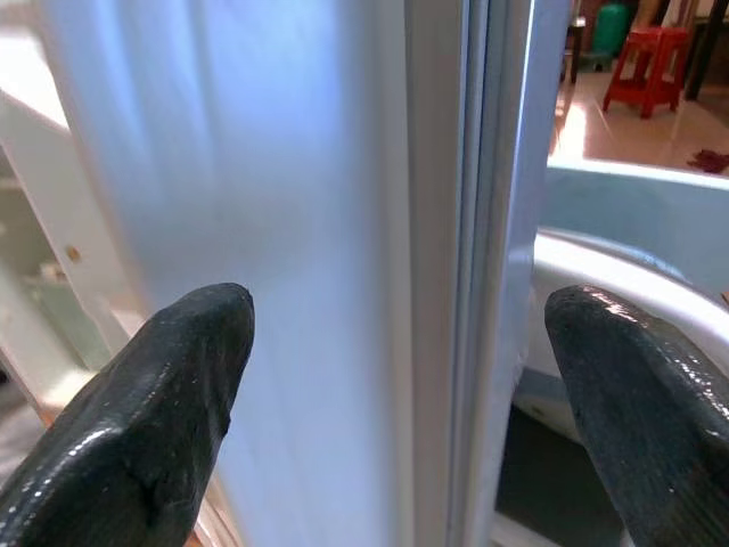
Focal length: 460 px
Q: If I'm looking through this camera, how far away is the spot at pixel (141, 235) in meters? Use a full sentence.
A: The spot at pixel (141, 235) sits 0.135 m from the camera.
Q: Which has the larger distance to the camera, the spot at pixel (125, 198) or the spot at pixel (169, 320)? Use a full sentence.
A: Out of the spot at pixel (125, 198) and the spot at pixel (169, 320), the one further from the camera is the spot at pixel (125, 198).
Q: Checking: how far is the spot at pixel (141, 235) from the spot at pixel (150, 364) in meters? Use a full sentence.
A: The vector from the spot at pixel (141, 235) to the spot at pixel (150, 364) has a length of 0.082 m.
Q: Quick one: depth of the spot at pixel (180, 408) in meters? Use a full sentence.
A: The spot at pixel (180, 408) lies at roughly 0.066 m from the camera.
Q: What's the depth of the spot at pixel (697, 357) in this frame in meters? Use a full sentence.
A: The depth at the spot at pixel (697, 357) is 0.066 m.
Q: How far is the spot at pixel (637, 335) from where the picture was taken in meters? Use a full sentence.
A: The camera sees the spot at pixel (637, 335) at a depth of 0.071 m.
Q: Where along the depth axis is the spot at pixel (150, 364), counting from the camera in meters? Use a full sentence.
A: Measured from the camera, the spot at pixel (150, 364) is 0.065 m away.
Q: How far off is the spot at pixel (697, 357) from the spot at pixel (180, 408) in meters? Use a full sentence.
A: As the crow flies, the spot at pixel (180, 408) to the spot at pixel (697, 357) is 0.075 m.
